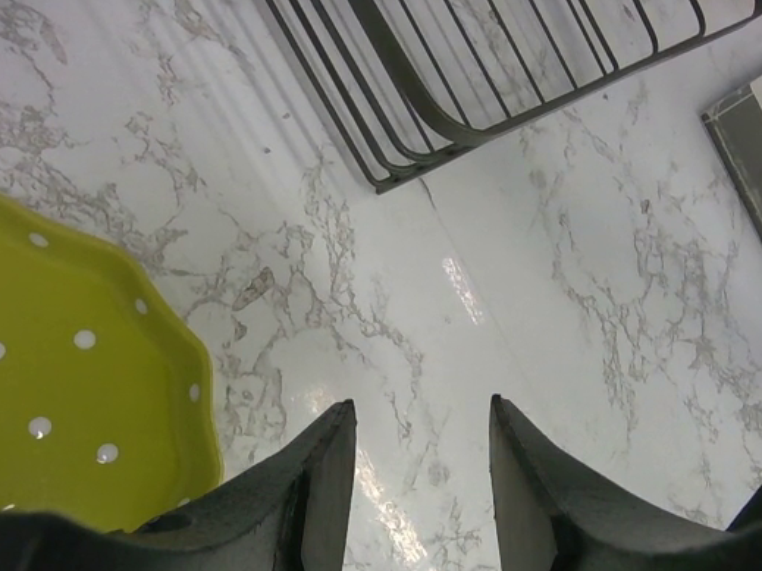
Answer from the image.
Q: Am I, at my fingertips, closer than 14 cm to the dish rack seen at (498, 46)?
[A] No [B] Yes
A: A
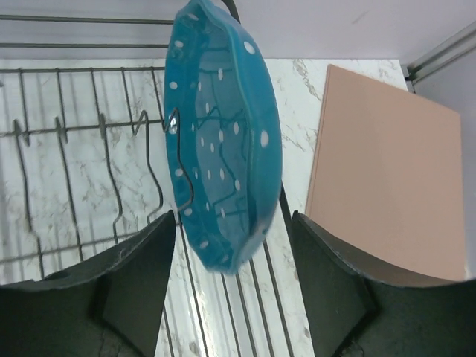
Q: Am I, at my fingertips, closer than 40 cm to the dish rack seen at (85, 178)?
[A] No [B] Yes
A: B
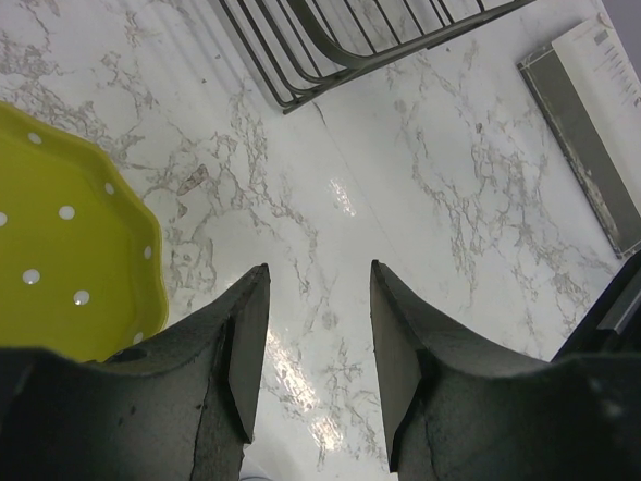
Q: Am I, at my fingertips, closer than 8 cm to the lime-green plate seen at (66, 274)?
[A] No [B] Yes
A: A
